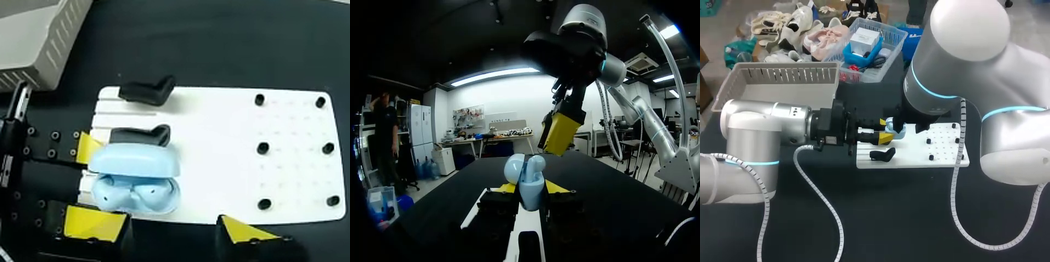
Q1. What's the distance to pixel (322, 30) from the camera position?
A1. Depth: 34.4 centimetres.

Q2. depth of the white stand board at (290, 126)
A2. I'd estimate 27.6 centimetres.

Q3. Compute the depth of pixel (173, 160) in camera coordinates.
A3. About 12.7 centimetres from the camera.

